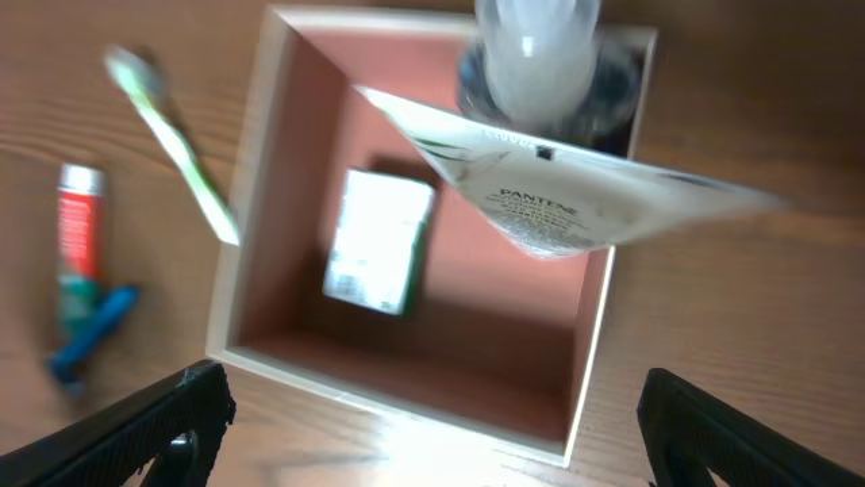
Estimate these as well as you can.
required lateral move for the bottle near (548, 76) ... right
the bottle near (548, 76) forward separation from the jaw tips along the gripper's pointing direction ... 82 millimeters
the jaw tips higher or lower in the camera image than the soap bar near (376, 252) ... lower
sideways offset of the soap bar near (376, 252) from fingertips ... left 35 millimeters
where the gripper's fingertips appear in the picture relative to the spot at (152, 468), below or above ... above
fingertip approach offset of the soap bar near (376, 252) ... 183 millimeters
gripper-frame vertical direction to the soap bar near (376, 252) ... down
